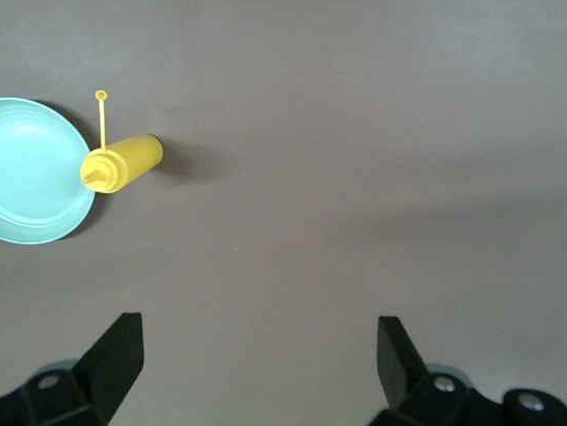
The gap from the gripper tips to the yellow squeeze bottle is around 0.304 metres.
